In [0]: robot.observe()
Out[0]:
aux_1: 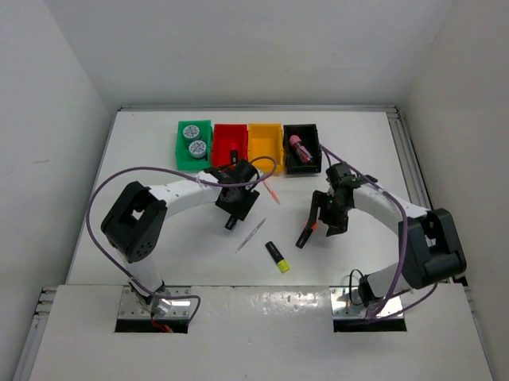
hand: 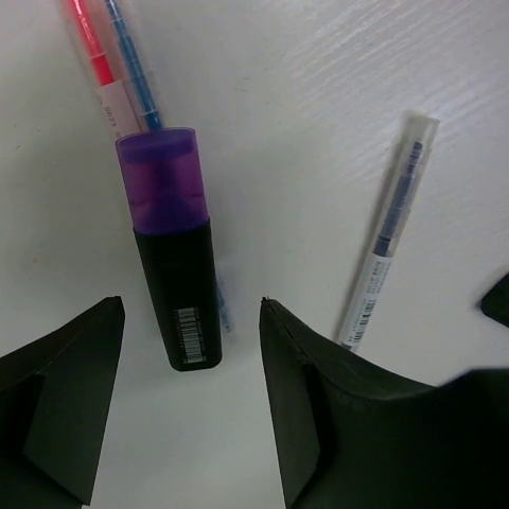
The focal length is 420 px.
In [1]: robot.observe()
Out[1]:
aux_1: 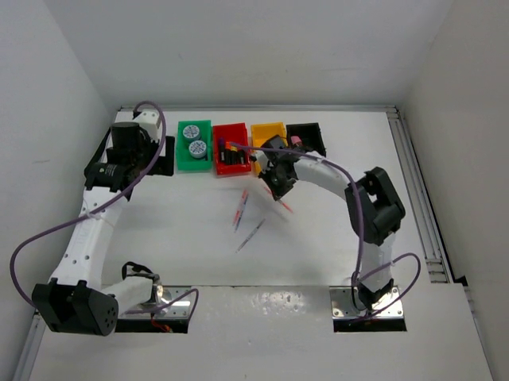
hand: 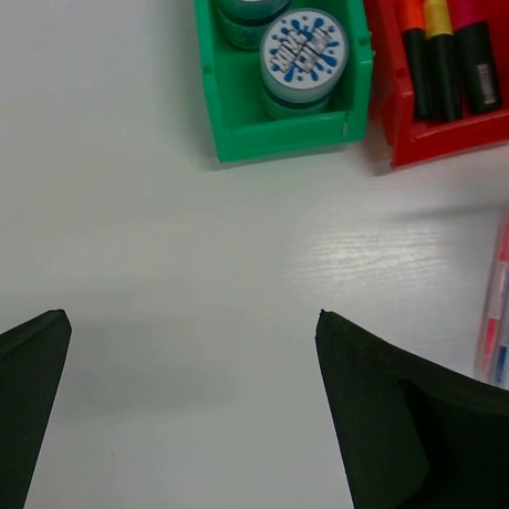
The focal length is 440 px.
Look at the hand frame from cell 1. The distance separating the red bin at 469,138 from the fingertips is 30.8 centimeters.
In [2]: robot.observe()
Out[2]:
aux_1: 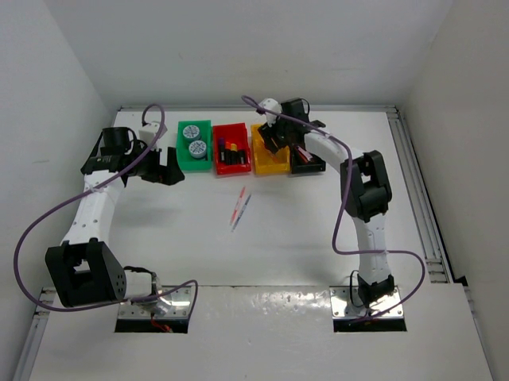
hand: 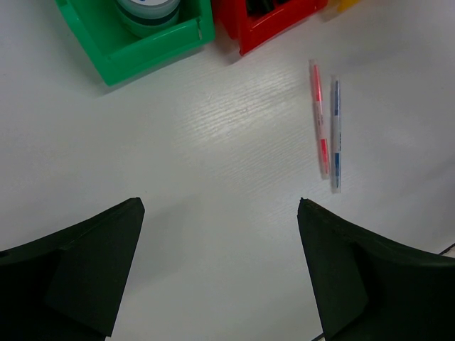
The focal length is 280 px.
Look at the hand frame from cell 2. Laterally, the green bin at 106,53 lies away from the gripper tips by 10.3 centimeters to the left.
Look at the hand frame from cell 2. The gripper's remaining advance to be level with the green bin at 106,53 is 16.0 centimeters.
